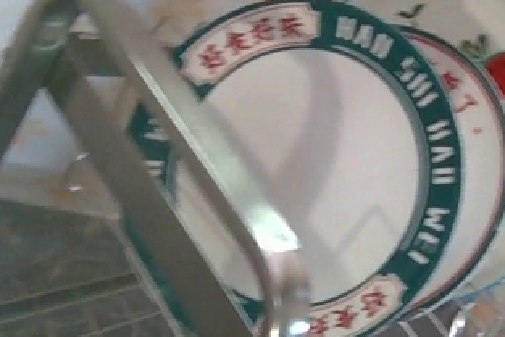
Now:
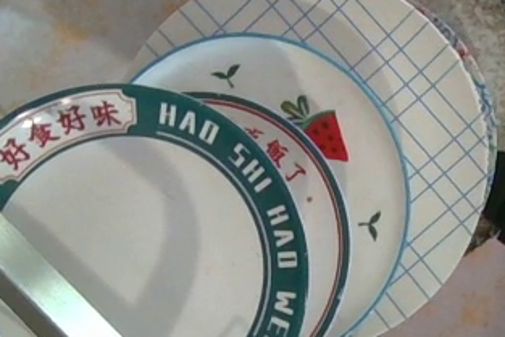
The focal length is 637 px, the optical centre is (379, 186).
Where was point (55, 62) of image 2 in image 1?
hidden
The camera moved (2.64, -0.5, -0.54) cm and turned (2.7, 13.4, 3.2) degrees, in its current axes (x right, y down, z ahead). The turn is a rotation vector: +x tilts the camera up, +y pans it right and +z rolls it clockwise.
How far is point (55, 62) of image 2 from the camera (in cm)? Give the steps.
Same point in image 1: hidden, so can't triangulate
Estimated depth ≈ 56.8 cm
